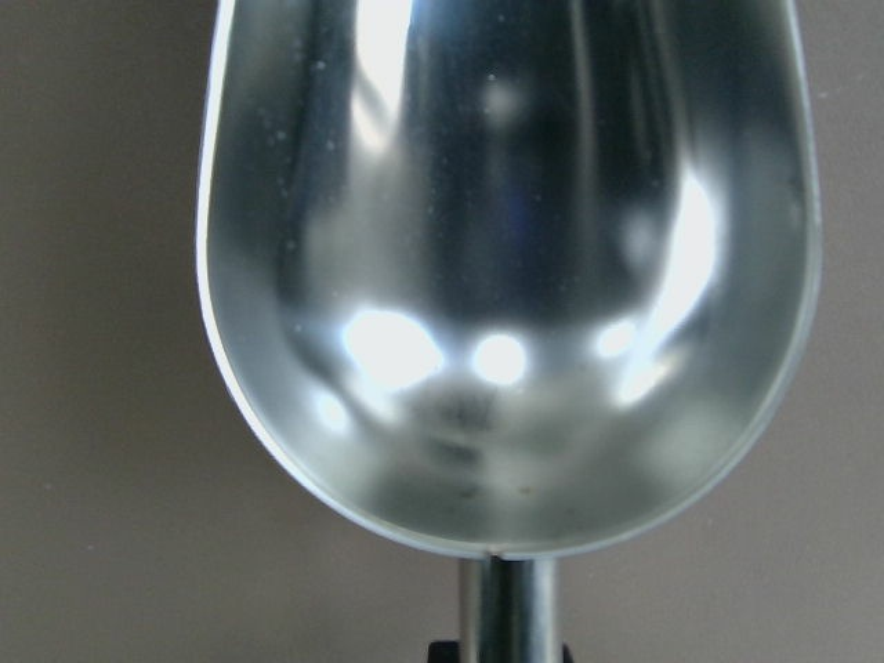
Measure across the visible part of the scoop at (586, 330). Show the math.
Physical span ≈ 12.2 cm
Edge pixels: (207, 330), (807, 330)
Apparent span = 807 - 207 = 600 px
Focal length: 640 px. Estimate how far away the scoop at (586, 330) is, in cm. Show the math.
Distance = focal length × physical span / apparent span = 640 × 12.2 / 600 = 13.0 cm
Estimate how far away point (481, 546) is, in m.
0.109
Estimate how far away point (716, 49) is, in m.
0.127
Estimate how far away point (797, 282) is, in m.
0.133
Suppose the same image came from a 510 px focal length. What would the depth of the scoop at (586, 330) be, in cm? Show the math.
Distance = focal length × physical span / apparent span = 510 × 12.2 / 600 = 10.4 cm
